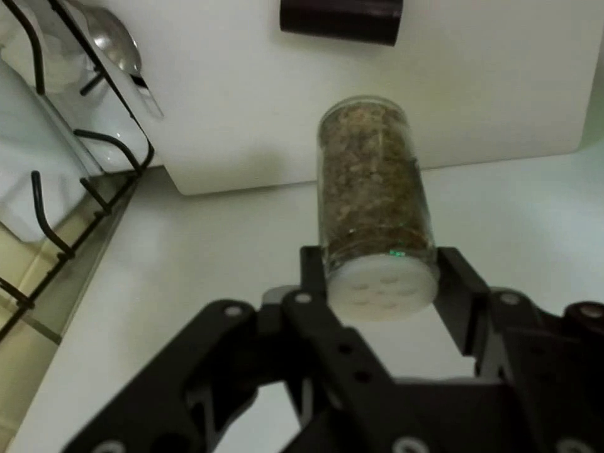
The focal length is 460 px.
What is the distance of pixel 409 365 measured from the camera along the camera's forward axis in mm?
366

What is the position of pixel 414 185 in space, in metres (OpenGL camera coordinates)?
(0.041, 0.015, -0.167)

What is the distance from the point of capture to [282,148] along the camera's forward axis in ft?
1.674

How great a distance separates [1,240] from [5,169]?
86 mm

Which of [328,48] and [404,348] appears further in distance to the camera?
[328,48]

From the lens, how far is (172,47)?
0.431m

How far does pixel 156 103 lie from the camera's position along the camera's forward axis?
48.0cm

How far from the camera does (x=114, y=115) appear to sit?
50.5 centimetres

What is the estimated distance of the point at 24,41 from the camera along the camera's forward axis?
0.429 meters

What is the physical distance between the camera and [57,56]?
0.456 metres

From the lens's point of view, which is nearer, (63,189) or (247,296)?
(247,296)

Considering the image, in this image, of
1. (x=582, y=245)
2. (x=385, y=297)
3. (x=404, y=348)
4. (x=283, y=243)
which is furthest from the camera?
(x=283, y=243)

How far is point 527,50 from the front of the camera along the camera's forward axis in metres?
0.396

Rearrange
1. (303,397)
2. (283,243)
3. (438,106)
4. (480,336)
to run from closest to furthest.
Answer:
(303,397) < (480,336) < (438,106) < (283,243)

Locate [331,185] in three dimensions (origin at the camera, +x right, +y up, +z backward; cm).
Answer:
(1.1, 1.5, -17.1)

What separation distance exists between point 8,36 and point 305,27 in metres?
0.286

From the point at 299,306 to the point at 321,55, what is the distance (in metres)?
0.349

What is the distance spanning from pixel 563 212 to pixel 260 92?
1.017 ft

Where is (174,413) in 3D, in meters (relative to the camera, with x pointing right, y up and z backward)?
(-0.023, -0.034, -0.084)

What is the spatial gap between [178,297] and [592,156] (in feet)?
1.462

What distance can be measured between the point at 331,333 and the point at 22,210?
0.523 metres

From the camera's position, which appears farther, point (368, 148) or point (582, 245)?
point (582, 245)

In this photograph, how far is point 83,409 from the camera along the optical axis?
1.398 ft
